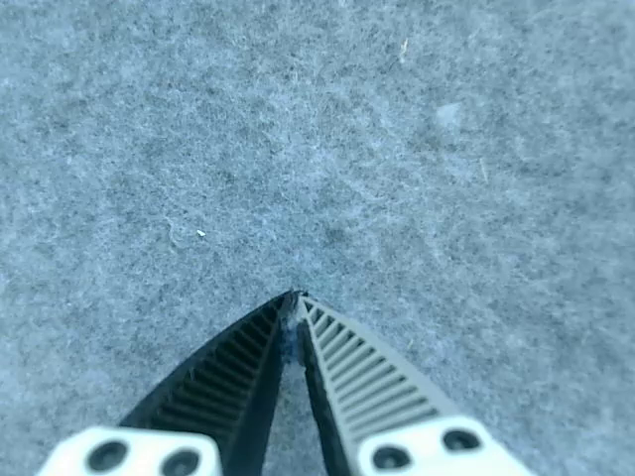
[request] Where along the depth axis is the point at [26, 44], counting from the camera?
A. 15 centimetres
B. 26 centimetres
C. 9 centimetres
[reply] A.
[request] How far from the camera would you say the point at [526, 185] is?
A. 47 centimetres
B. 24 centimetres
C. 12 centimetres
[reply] C.
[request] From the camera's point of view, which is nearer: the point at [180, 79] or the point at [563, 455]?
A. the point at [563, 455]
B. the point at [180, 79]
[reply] A.
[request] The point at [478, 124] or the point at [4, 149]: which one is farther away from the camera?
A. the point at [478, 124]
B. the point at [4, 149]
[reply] B.
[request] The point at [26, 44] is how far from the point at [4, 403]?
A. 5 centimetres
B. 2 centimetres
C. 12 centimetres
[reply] C.
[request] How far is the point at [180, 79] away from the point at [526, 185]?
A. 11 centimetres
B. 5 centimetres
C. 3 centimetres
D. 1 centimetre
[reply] A.
